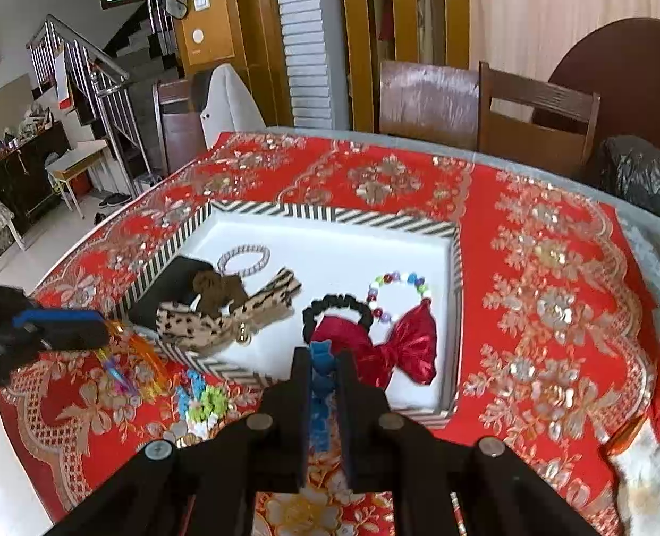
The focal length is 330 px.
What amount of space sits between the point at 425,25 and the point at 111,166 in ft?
8.154

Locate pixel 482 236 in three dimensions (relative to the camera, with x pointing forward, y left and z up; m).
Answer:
(0.392, -0.200, 0.042)

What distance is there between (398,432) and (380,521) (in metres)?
0.163

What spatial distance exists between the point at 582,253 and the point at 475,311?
220 mm

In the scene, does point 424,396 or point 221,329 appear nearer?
point 424,396

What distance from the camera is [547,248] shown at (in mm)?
366

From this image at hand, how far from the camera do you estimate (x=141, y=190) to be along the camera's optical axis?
213.8 cm

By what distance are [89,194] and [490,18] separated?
3.433 meters

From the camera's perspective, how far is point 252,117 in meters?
1.041

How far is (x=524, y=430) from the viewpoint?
20.5cm

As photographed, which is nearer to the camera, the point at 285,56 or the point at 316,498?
the point at 316,498

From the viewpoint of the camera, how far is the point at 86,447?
0.203m

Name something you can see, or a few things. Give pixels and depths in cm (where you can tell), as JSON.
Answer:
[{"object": "blue bead bracelet", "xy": [319, 373]}, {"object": "black scrunchie", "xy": [330, 303], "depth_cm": 31.0}, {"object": "striped-walled white tray", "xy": [455, 283]}, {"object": "red bow", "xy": [402, 341], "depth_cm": 25.7}, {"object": "leopard bow", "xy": [226, 320], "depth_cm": 28.6}]

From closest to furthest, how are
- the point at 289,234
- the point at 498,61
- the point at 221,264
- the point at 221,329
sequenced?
the point at 221,329 → the point at 221,264 → the point at 289,234 → the point at 498,61

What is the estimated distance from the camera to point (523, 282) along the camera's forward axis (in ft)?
1.066

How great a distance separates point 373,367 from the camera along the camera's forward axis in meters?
0.244

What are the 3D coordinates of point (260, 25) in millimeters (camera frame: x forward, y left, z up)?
(995, 260, 952)

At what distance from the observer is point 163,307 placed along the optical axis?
24.4 centimetres
